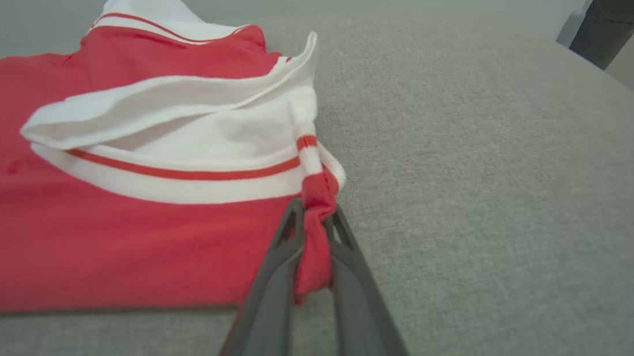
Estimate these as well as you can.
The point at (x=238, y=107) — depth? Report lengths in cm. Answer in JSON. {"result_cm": 16.3}
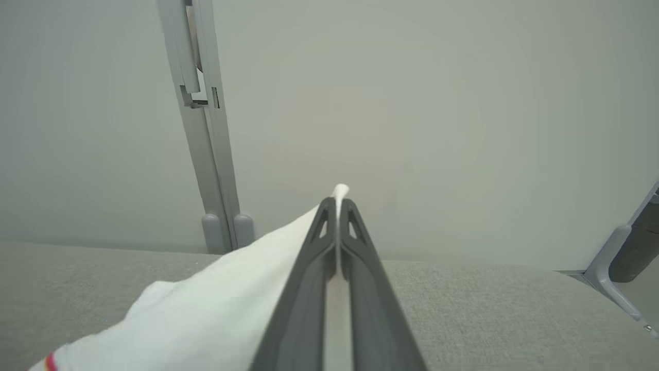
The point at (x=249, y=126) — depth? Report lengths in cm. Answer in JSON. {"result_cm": 46.4}
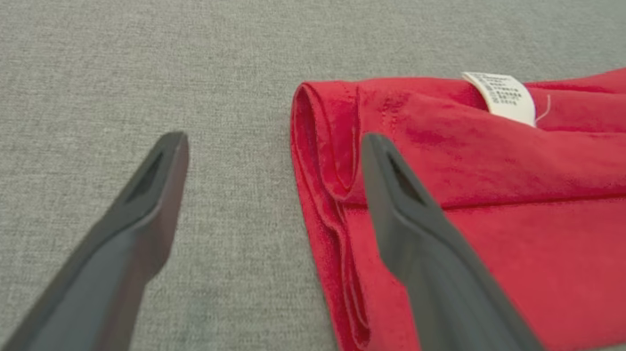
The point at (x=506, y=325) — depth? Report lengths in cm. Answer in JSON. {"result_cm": 6.8}
